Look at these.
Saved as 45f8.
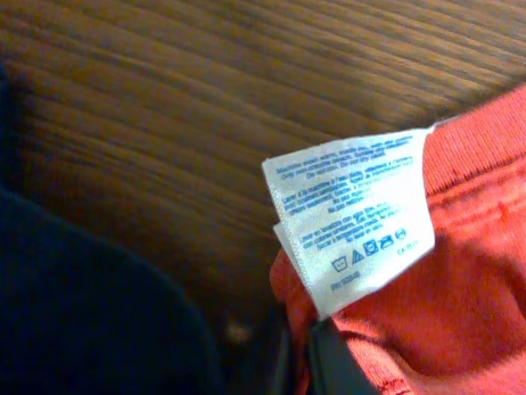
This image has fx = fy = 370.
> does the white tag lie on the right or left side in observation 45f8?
Right.
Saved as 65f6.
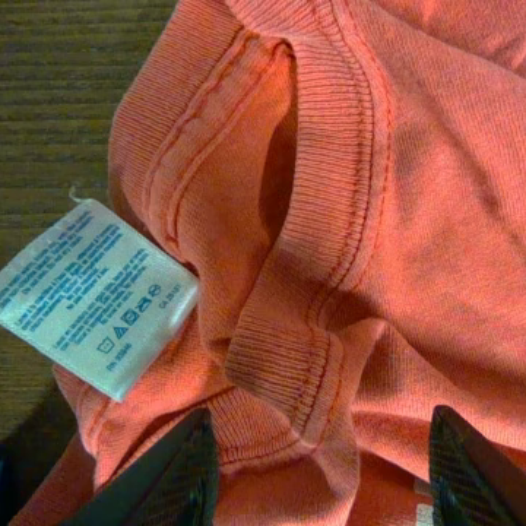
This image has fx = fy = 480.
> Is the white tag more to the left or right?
Left.
